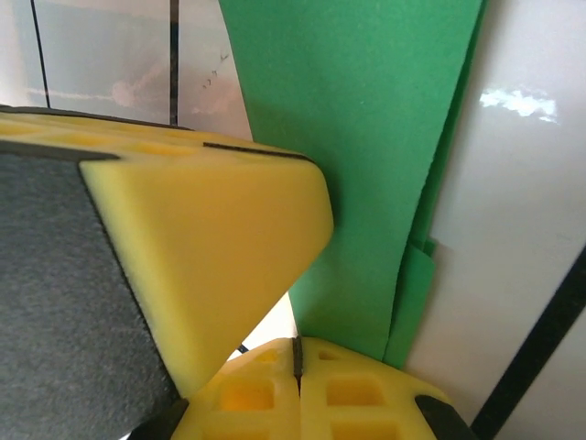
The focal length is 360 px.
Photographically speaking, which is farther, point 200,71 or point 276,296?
point 200,71

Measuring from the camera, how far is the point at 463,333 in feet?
0.210

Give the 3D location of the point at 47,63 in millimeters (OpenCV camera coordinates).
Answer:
(-104, -68, 152)

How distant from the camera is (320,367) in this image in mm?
74

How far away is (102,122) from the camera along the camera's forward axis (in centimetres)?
7.3

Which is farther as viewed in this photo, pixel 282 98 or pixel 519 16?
pixel 282 98

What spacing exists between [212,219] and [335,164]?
2.9cm

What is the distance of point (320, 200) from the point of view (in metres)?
0.067

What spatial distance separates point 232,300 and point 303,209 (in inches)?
0.81

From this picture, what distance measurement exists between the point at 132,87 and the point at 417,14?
9.3cm

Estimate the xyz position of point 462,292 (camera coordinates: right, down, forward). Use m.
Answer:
(0.029, 0.012, 0.062)

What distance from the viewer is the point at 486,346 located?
62 millimetres

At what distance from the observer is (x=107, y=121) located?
76 mm

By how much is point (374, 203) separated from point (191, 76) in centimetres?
6.0

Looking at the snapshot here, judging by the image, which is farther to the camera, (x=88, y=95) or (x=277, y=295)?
(x=88, y=95)

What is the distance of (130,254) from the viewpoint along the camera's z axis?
4.3cm

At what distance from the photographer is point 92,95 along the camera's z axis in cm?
13.3

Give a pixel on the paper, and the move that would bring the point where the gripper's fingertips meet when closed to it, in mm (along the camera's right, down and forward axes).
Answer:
[366,165], offset (11, -45, -29)
